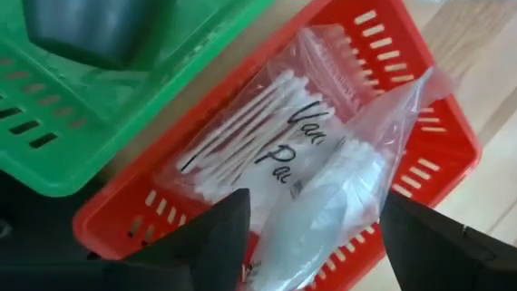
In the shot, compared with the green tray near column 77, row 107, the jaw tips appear lower.
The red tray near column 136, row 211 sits 8.1 cm from the gripper's fingertips.
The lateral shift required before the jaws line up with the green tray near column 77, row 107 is 11.1 cm to the left.
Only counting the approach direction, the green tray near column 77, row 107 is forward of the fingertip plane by 3.8 cm.
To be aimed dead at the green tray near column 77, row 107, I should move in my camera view up.
